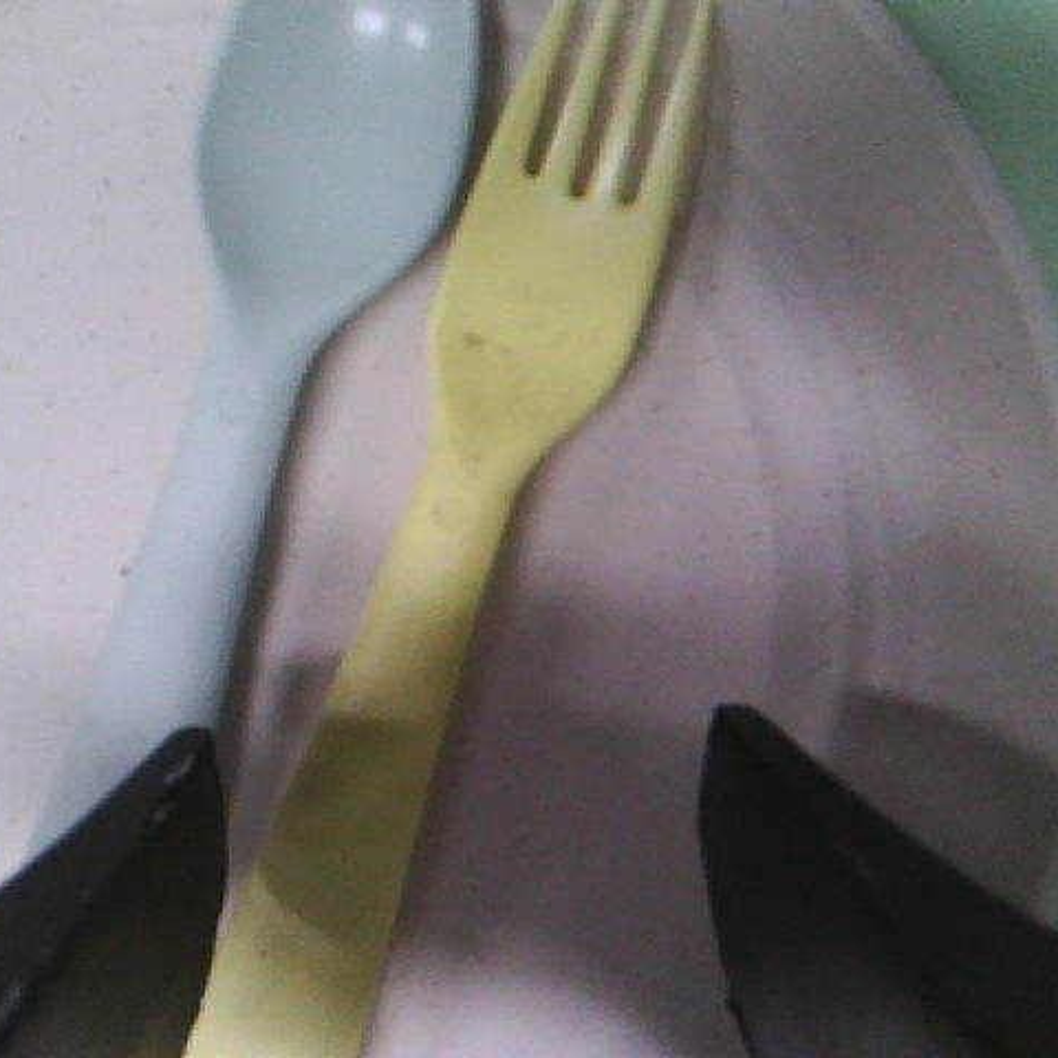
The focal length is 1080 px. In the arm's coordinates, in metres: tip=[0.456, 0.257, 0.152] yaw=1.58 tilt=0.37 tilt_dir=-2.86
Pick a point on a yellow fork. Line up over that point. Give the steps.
Yellow fork: at (563, 225)
Going straight down, the gripper lands at: (498, 759)
Gap right in the picture: about 0.010 m
Gap up in the picture: about 0.064 m
Picture right, in the arm's axes = (cos(yaw), sin(yaw)) = (cos(1.58), sin(1.58)) = (-0.009, 1.000)
Picture up, in the arm's axes = (-sin(yaw), cos(yaw)) = (-1.000, -0.009)
Move = gap right * picture right + gap up * picture up = 0.010 * (-0.009, 1.000) + 0.064 * (-1.000, -0.009) = (-0.064, 0.009) m
Target = tip + move = (0.456, 0.257) + (-0.064, 0.009) = (0.392, 0.266) m
Length of the move = sqrt((-0.064)^2 + 0.009^2) = 0.065 m
Already lined up (within 0.02 m)? 0.065 >= 0.02, so no
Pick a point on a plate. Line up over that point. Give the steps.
Plate: at (823, 516)
Going straight down, the gripper lands at: (498, 759)
Gap right in the picture: about 0.040 m
Gap up in the picture: about 0.030 m
Picture right, in the arm's axes = (cos(yaw), sin(yaw)) = (cos(1.58), sin(1.58)) = (-0.009, 1.000)
Picture up, in the arm's axes = (-sin(yaw), cos(yaw)) = (-1.000, -0.009)
Move = gap right * picture right + gap up * picture up = 0.040 * (-0.009, 1.000) + 0.030 * (-1.000, -0.009) = (-0.030, 0.040) m
Target = tip + move = (0.456, 0.257) + (-0.030, 0.040) = (0.426, 0.297) m
Length of the move = sqrt((-0.030)^2 + 0.040^2) = 0.050 m
Already lined up (within 0.02 m)? 0.050 >= 0.02, so no
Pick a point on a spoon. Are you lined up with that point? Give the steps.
Spoon: at (338, 115)
Going straight down, the gripper lands at: (498, 759)
Gap right in the picture: about -0.016 m
Gap up in the picture: about 0.078 m
Picture right, in the arm's axes = (cos(yaw), sin(yaw)) = (cos(1.58), sin(1.58)) = (-0.009, 1.000)
Picture up, in the arm's axes = (-sin(yaw), cos(yaw)) = (-1.000, -0.009)
Move = gap right * picture right + gap up * picture up = -0.016 * (-0.009, 1.000) + 0.078 * (-1.000, -0.009) = (-0.078, -0.017) m
Target = tip + move = (0.456, 0.257) + (-0.078, -0.017) = (0.378, 0.240) m
Length of the move = sqrt((-0.078)^2 + (-0.017)^2) = 0.080 m
Lined up (within 0.02 m)? 0.080 >= 0.02, so no
